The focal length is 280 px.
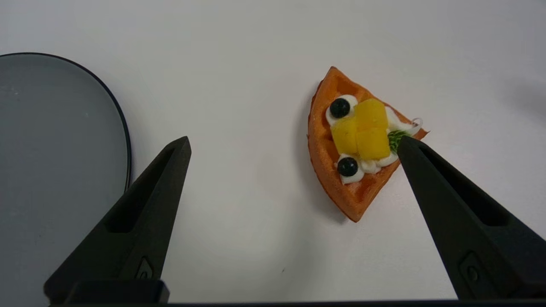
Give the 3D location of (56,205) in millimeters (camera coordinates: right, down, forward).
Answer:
(-182, 40, 224)

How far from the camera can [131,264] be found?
2.64 inches

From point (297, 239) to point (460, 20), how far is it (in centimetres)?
22.9

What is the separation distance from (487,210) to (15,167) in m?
0.327

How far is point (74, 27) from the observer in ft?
0.894

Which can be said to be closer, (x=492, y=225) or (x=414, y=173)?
(x=492, y=225)

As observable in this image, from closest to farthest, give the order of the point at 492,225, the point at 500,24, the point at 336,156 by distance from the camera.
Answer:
1. the point at 492,225
2. the point at 336,156
3. the point at 500,24

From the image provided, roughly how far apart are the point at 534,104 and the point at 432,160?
18.4 cm

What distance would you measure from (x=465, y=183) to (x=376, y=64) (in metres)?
0.169

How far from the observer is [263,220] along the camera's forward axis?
212 millimetres

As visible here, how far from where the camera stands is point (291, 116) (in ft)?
0.750

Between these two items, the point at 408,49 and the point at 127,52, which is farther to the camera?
the point at 127,52

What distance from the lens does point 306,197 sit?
0.213 m

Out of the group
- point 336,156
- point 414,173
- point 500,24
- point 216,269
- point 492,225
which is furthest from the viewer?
point 500,24

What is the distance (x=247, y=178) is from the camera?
0.724 ft

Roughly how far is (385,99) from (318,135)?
78mm

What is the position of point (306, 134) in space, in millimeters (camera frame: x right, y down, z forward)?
(24, -19, 224)

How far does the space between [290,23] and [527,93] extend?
200mm

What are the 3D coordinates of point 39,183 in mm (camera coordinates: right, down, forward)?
(-202, 22, 230)

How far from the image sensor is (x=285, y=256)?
0.671 ft

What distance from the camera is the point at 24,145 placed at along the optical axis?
9.38 inches

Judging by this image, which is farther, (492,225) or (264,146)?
(264,146)

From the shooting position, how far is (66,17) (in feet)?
0.907
